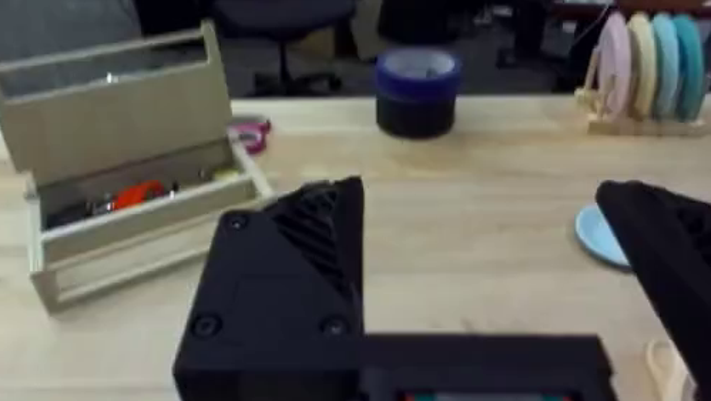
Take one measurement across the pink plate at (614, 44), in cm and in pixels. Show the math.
Actual span ≈ 11.5 cm
Opposite edges: (614, 13), (614, 117)
Span in the image = 117 − 13 = 104 px
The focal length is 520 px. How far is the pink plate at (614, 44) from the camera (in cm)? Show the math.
Distance from the camera = focal length × actual span ÷ span in the image = 520 × 11.5 ÷ 104 = 57.5 cm
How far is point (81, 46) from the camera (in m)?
3.218
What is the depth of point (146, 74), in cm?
45.4
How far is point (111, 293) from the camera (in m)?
0.402
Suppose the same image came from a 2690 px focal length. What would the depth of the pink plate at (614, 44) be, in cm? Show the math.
Distance from the camera = focal length × actual span ÷ span in the image = 2690 × 11.5 ÷ 104 = 297.5 cm
